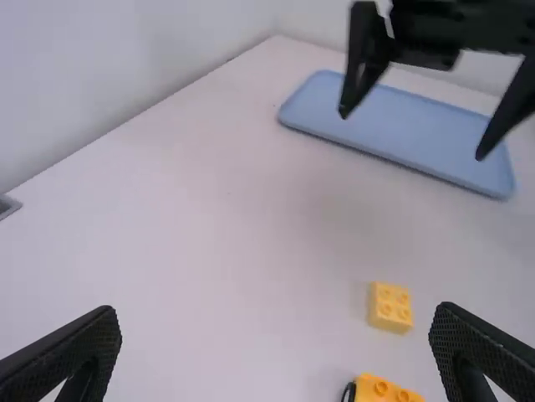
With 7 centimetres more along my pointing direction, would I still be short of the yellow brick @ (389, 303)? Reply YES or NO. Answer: YES
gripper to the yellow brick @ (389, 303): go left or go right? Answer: right
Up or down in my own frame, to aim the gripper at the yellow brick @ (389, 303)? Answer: down
